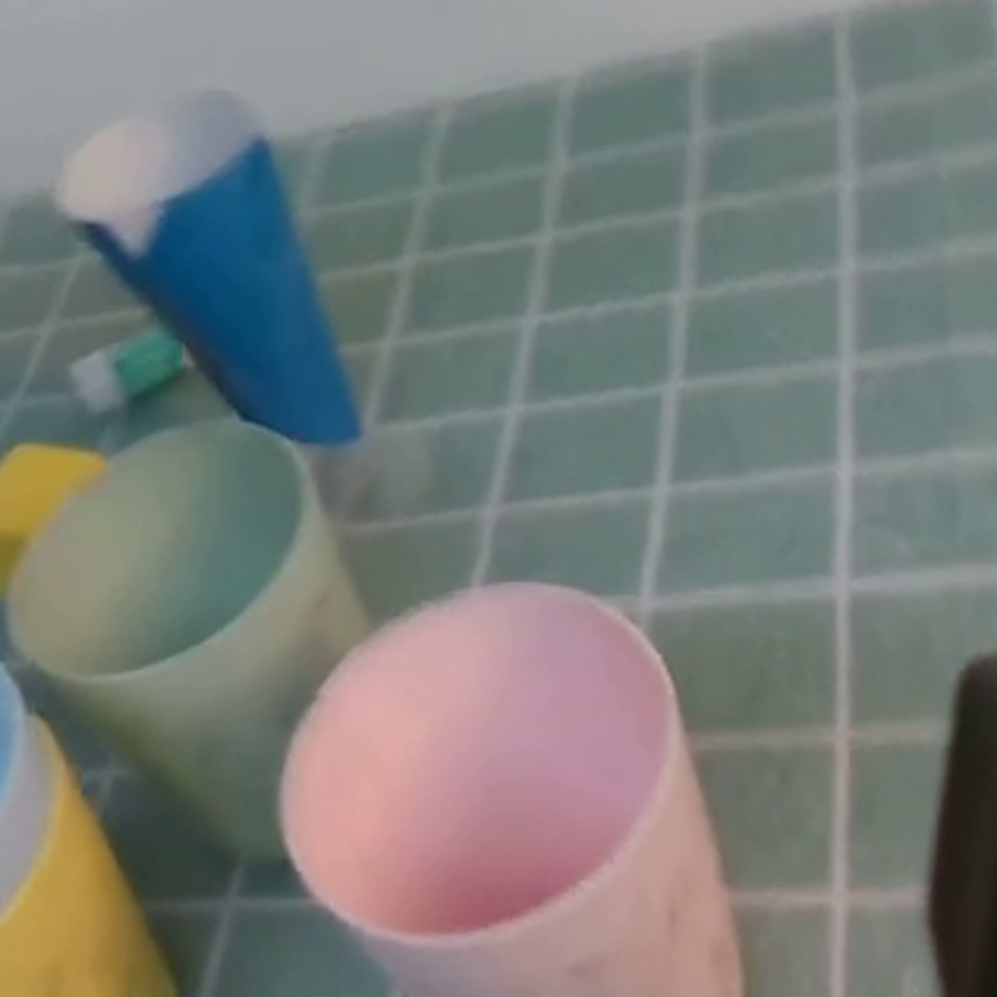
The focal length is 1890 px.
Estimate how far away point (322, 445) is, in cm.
55.1
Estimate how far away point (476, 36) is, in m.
0.702
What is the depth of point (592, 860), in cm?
39.9
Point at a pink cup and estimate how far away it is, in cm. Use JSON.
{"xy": [489, 778], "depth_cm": 40.3}
